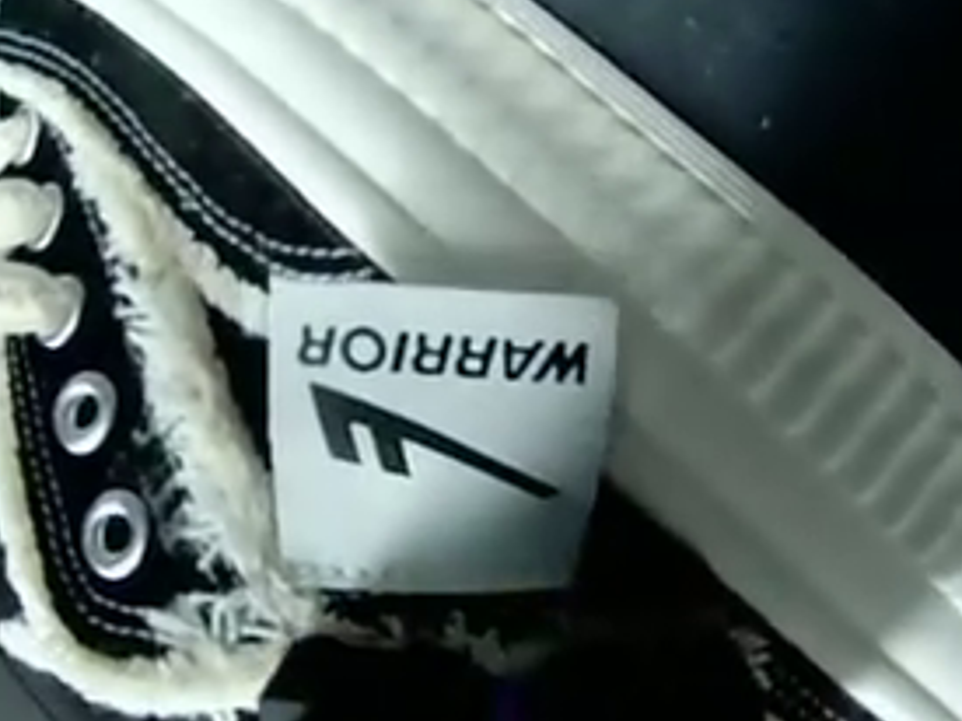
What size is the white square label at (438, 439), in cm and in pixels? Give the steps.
Real size ≈ 3.8 cm
Endpoints: (269, 433), (605, 446)
Apparent size = √((605 - 269)² + (446 - 433)²) = 336 px
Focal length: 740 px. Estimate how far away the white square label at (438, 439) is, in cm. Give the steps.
Distance = focal length × real size / apparent size = 740 × 3.8 / 336 = 8.4 cm
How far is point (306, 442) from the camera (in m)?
0.080
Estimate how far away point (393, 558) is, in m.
0.080
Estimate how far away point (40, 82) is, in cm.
9.6
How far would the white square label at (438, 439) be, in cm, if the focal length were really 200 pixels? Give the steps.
Distance = focal length × real size / apparent size = 200 × 3.8 / 336 = 2.3 cm
